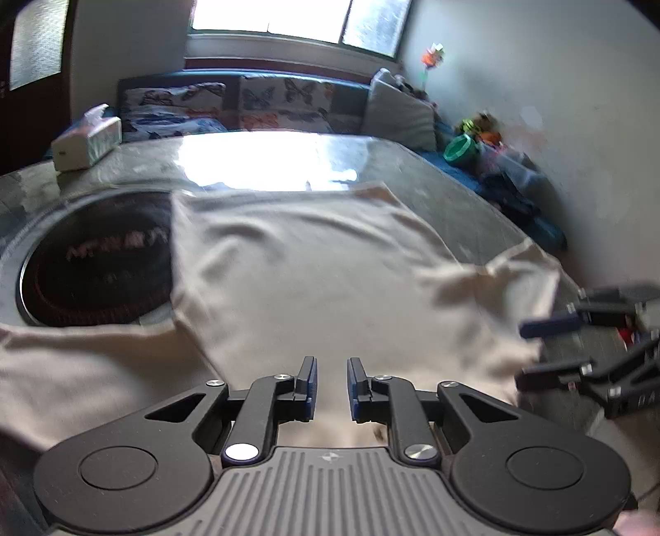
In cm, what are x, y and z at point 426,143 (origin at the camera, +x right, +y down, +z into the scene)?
(71.2, -109.7, 204.2)

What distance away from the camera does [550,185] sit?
1.60 meters

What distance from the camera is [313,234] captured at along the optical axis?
0.30 m

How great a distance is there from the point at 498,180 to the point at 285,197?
1.58 m

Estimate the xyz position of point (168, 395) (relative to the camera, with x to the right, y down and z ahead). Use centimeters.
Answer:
(-9.8, 6.3, 15.7)

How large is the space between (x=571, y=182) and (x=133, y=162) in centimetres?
220.5

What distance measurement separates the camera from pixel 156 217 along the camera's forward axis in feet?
0.94

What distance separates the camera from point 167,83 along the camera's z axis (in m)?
1.28

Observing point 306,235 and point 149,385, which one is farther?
point 306,235

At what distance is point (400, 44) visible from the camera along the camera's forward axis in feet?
7.85

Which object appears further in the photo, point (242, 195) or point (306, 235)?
point (242, 195)

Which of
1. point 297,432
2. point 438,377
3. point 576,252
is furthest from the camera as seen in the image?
point 576,252

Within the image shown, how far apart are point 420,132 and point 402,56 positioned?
4.290ft

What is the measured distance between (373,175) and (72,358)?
0.48m

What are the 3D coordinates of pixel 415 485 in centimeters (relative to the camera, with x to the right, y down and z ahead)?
(1.6, 3.8, 4.9)

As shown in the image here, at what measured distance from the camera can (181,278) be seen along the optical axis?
223 millimetres

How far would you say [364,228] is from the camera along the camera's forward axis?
326 millimetres

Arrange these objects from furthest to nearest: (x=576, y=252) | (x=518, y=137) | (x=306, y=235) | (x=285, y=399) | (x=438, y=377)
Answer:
(x=518, y=137) > (x=576, y=252) > (x=306, y=235) > (x=438, y=377) > (x=285, y=399)

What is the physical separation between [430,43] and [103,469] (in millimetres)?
3270

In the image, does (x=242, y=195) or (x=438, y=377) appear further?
(x=242, y=195)

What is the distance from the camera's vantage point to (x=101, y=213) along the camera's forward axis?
0.899 ft

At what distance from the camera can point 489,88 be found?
1776 millimetres

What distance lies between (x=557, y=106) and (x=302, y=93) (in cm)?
171.6
